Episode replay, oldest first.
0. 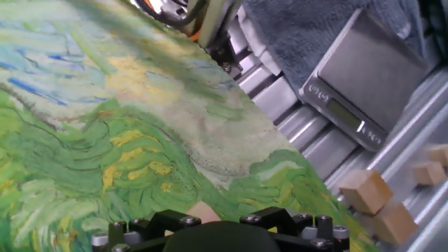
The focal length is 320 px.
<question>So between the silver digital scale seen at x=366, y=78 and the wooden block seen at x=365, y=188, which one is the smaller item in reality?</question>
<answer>the wooden block</answer>
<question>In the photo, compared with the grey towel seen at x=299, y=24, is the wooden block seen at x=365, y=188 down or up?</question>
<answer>down</answer>
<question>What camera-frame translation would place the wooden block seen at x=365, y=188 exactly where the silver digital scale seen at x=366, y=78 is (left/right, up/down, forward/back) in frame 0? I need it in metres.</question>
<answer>right: 0.013 meters; up: 0.111 meters; forward: 0.025 meters</answer>
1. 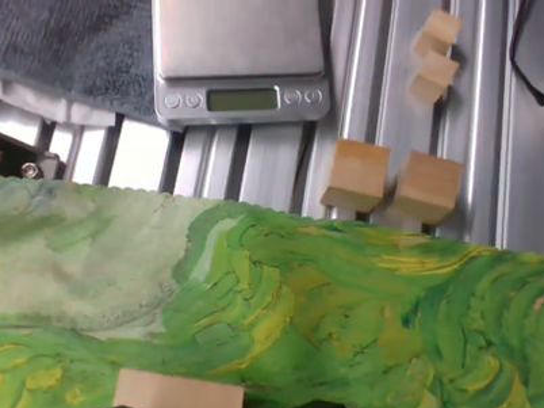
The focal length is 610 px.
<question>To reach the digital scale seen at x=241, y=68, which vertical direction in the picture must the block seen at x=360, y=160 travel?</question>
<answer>up</answer>
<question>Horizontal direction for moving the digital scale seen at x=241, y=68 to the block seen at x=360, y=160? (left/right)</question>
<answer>right</answer>
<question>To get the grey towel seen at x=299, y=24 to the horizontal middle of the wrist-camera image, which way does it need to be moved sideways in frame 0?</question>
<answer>left</answer>
